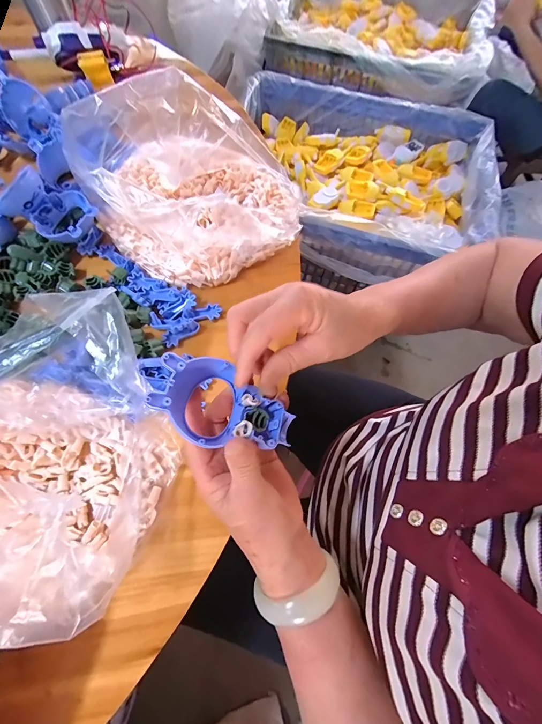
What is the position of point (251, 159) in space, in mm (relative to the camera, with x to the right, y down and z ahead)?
(-23, -241, 357)

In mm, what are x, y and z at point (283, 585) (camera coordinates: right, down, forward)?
(9, 162, 217)

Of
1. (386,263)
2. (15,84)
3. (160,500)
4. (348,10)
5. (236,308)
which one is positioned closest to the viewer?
(236,308)

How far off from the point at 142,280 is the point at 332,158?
0.99m

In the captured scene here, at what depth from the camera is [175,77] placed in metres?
0.28

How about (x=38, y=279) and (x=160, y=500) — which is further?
(x=38, y=279)

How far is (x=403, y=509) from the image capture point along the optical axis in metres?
0.24

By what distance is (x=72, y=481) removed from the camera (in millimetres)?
256

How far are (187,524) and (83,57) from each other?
0.61 meters

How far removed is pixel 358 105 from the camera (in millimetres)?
1068

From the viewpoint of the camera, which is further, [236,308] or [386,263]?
[386,263]

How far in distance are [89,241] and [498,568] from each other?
0.46 m

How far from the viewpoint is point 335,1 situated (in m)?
1.42

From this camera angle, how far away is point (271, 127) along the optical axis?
1131mm

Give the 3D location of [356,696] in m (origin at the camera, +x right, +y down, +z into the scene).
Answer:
(0.060, 0.236, 0.211)

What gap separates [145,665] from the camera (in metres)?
0.21

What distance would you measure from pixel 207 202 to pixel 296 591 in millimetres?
323

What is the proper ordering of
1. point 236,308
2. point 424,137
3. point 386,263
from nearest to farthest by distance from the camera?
1. point 236,308
2. point 386,263
3. point 424,137

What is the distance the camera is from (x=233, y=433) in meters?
0.21

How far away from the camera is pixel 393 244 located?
2.605ft

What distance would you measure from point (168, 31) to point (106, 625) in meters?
1.56

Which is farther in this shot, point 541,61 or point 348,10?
point 348,10

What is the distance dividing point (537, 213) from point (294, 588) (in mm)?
1660
